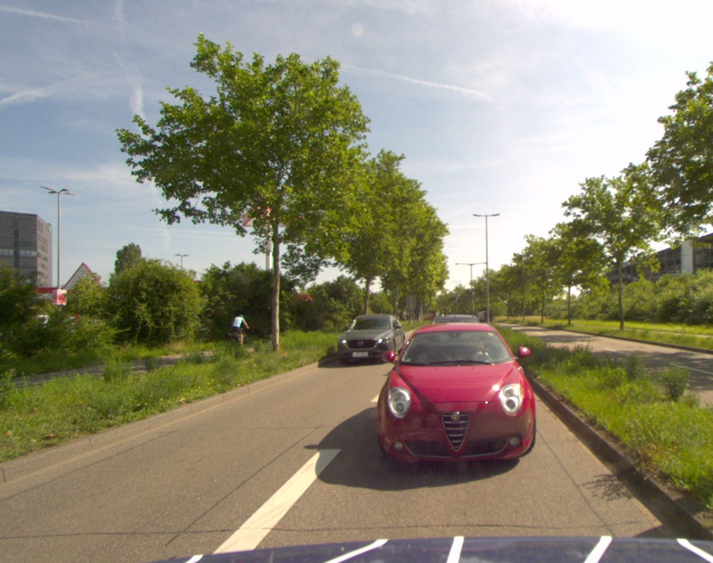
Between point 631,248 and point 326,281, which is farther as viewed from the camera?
point 326,281

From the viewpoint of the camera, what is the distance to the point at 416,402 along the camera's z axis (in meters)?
4.29

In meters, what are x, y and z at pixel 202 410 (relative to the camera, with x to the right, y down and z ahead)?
(-2.56, 2.30, 8.41)

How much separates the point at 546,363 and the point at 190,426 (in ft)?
23.4

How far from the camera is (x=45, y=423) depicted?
7594mm

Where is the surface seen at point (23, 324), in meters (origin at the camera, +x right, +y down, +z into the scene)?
(-9.80, 1.44, 16.22)

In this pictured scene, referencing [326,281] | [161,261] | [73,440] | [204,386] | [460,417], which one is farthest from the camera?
[326,281]

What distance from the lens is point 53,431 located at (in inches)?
274

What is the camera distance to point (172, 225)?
52.3 ft

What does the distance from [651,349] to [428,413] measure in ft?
56.9

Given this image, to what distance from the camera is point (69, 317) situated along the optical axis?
18893 mm

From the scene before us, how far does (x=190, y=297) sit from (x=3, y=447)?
1592 cm

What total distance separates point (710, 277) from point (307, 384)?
154 feet

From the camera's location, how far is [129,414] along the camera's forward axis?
7635 millimetres

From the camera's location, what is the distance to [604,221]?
26810 mm

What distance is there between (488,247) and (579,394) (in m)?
31.3

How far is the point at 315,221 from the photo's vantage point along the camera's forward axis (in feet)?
61.2

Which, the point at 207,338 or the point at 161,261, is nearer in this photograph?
the point at 161,261

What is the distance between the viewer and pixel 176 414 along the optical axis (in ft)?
25.9

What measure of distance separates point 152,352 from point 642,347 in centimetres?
2210

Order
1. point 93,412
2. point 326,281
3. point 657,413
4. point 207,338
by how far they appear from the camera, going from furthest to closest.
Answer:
point 326,281
point 207,338
point 93,412
point 657,413

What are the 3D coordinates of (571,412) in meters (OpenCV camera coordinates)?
(3.15, 1.91, 5.71)

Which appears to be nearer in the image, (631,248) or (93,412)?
(93,412)
